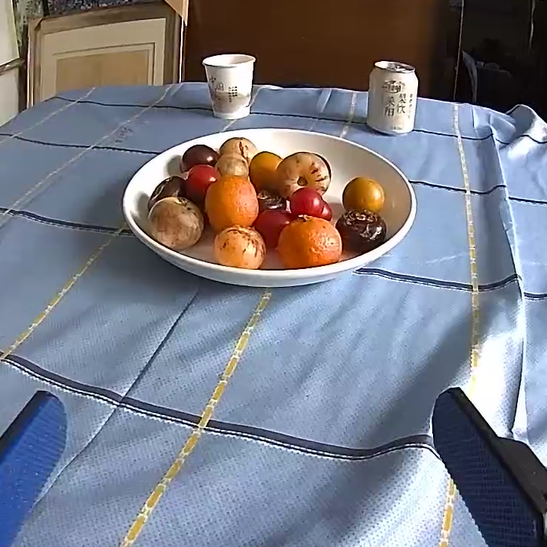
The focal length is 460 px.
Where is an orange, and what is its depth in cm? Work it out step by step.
Location: (308, 243)
Edges: (278, 244), (341, 239)
Apparent span = √((341 - 278)² + (244 - 239)²) = 63 px
Actual span ≈ 4.5 cm
Distance = focal length × actual span / apparent span = 460 × 4.5 / 63 = 32.9 cm
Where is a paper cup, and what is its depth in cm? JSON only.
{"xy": [229, 71], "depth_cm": 58.9}
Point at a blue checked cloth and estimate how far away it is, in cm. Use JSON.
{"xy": [233, 542], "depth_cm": 19.6}
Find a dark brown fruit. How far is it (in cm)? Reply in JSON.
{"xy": [361, 229], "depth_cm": 35.3}
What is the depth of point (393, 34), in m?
1.208
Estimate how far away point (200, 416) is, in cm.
26.0
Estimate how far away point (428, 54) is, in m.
1.203
